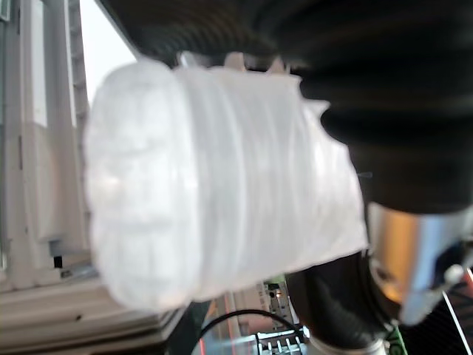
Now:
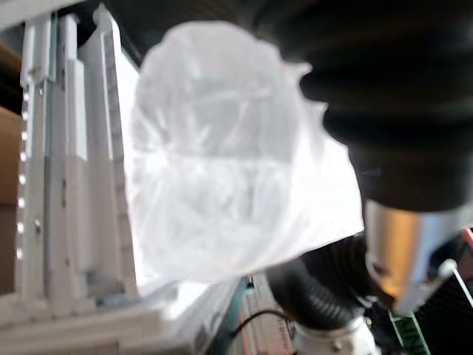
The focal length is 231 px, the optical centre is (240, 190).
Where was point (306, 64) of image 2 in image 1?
on the gripper
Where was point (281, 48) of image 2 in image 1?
on the gripper
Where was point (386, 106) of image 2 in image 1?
on the gripper
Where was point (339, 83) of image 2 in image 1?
on the gripper
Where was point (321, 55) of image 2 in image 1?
on the gripper
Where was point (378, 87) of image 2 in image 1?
on the gripper
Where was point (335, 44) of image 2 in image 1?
on the gripper
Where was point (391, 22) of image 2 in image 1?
on the gripper
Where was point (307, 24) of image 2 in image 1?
on the gripper
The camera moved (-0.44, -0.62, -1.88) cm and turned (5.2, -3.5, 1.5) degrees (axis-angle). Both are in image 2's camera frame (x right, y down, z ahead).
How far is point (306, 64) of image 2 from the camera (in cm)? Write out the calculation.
Match in image 1: it moves with the camera, so can't triangulate
Depth by eye ≈ 7.7 cm
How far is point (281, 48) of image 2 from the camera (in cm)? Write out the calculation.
Match in image 1: it moves with the camera, so can't triangulate
Depth by eye ≈ 7.5 cm
